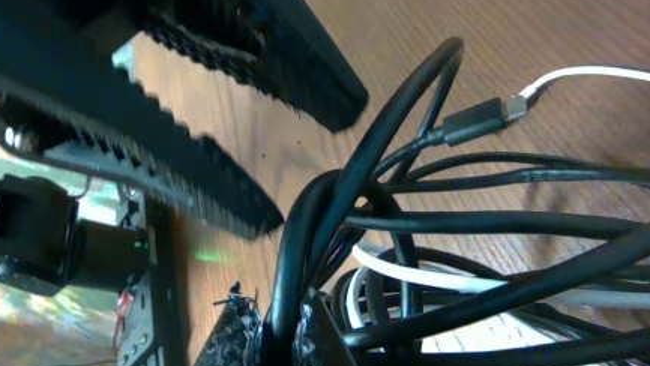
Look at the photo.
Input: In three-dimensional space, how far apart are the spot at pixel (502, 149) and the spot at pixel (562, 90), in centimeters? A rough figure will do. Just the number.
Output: 4
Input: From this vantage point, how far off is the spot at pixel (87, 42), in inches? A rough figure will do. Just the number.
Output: 3
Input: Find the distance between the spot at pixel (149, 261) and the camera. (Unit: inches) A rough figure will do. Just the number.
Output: 17
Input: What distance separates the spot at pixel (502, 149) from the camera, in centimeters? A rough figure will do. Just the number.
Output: 24
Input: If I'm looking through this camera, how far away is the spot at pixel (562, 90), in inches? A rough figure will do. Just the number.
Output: 9
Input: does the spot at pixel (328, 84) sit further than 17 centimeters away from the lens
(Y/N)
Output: N
